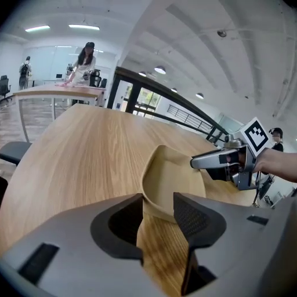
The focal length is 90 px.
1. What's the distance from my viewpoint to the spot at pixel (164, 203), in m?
0.13 m
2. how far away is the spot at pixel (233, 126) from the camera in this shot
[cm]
405 cm
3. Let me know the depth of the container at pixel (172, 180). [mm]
163 mm
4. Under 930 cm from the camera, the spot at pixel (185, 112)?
Yep
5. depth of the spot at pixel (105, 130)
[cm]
29 cm
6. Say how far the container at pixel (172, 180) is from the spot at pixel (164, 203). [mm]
49 mm
